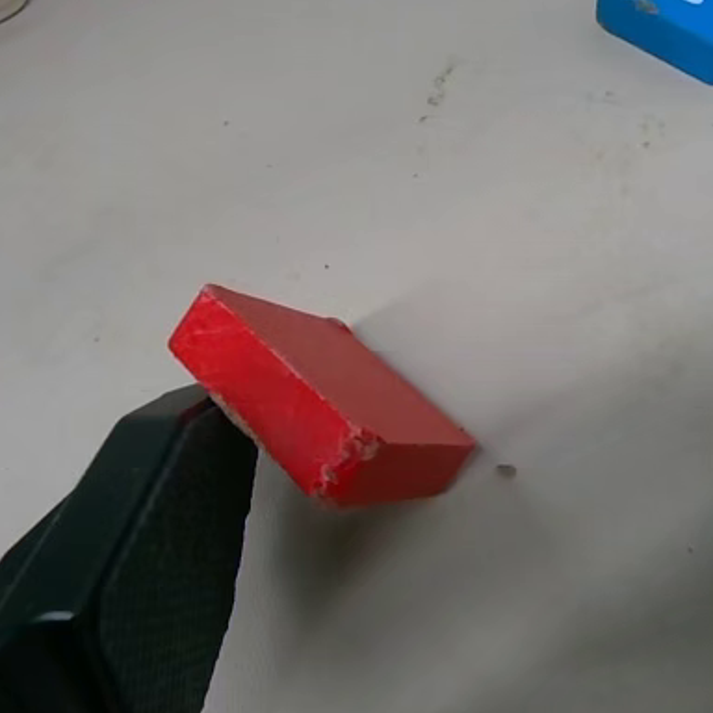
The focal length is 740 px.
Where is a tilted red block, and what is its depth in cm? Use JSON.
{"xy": [320, 398], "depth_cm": 7.4}
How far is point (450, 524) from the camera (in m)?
0.10
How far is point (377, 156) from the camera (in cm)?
13.4
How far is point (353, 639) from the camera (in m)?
0.09
